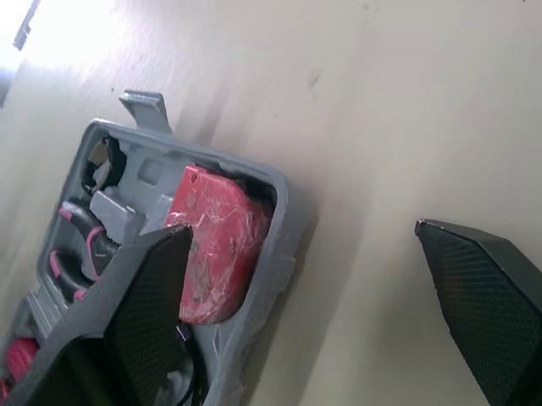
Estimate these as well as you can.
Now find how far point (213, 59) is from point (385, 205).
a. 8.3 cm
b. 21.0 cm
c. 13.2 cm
c

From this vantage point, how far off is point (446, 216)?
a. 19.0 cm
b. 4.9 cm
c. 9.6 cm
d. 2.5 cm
c

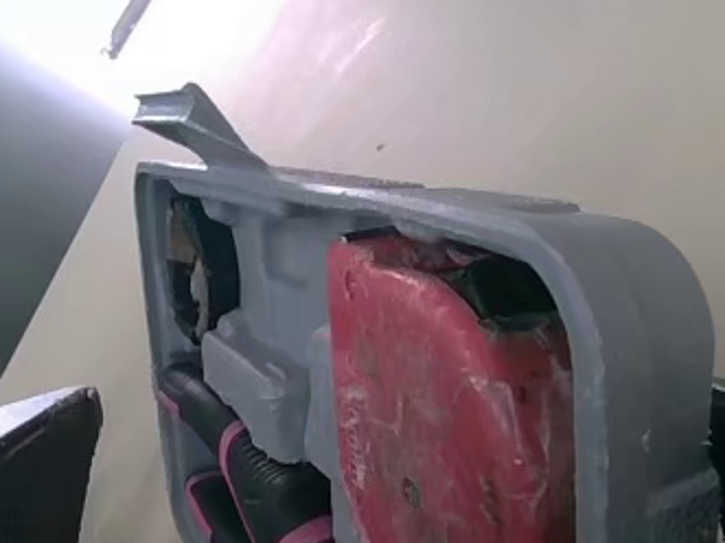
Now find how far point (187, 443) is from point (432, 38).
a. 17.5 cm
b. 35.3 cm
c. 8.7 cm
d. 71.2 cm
a

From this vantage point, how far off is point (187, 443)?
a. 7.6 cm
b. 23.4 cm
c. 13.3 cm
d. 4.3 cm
b

